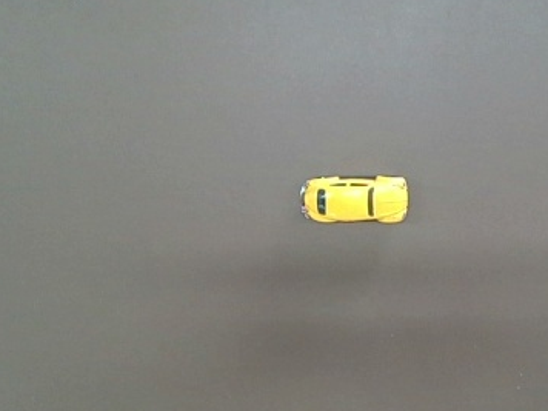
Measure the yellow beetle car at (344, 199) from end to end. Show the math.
Actual span ≈ 10.9 cm
Endpoints: (300, 199), (407, 199)
Apparent span = 407 - 300 = 107 px
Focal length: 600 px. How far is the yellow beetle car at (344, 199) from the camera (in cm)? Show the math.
Depth = focal length * actual span / apparent span = 600 * 10.9 / 107 = 61.1 cm
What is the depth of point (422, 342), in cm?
65.8
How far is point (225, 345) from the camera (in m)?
0.664
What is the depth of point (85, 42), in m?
0.616
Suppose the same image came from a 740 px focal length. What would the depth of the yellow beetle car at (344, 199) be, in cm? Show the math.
Depth = focal length * actual span / apparent span = 740 * 10.9 / 107 = 75.4 cm
